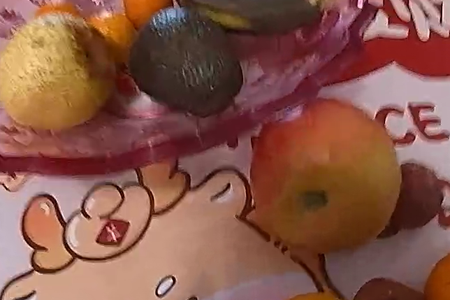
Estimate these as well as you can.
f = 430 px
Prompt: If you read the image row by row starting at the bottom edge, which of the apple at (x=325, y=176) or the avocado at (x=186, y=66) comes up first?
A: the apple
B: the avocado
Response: A

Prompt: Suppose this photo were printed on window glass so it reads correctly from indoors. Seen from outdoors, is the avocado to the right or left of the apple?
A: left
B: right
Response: B

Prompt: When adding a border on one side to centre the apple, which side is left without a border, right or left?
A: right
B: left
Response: B

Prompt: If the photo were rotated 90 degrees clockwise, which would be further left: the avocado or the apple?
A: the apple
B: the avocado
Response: A

